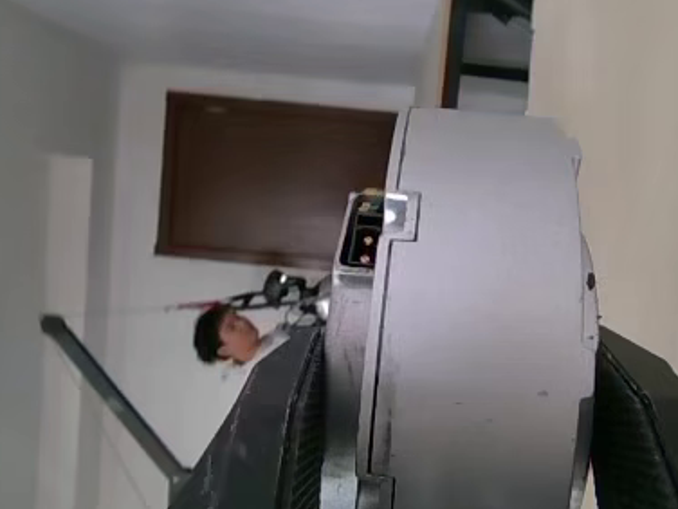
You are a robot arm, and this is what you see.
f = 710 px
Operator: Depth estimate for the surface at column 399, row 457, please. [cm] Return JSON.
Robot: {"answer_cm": 8.3}
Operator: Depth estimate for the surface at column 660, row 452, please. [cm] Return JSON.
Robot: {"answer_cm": 7.1}
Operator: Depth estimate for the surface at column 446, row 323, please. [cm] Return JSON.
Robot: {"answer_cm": 8.4}
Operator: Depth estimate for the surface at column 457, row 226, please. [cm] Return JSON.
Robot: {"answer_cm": 8.9}
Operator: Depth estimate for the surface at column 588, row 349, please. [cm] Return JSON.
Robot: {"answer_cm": 8.1}
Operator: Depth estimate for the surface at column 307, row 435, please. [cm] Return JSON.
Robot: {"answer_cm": 8.1}
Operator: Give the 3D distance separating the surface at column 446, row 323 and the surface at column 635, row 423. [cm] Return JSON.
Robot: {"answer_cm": 2.3}
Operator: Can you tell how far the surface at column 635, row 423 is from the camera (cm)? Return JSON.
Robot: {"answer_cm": 7.6}
